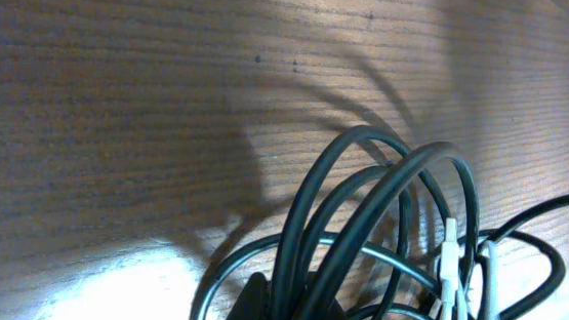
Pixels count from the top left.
Which one is farther, camera-wise: the spot at pixel (x=131, y=256) or the spot at pixel (x=424, y=201)? the spot at pixel (x=424, y=201)
Which one is farther, camera-wise: the spot at pixel (x=321, y=120) or the spot at pixel (x=430, y=78)? the spot at pixel (x=430, y=78)
Which one is farther, camera-wise: the spot at pixel (x=524, y=16) or the spot at pixel (x=243, y=201)? the spot at pixel (x=524, y=16)
Distance of the spot at pixel (x=183, y=156) from the lens? Measure in metres. Roughly is fine. approximately 0.10 meters
Give me the direct distance from the spot at pixel (x=321, y=120) to the spot at pixel (x=131, y=256). Measure in metres. Roughly is fine. approximately 0.08 meters
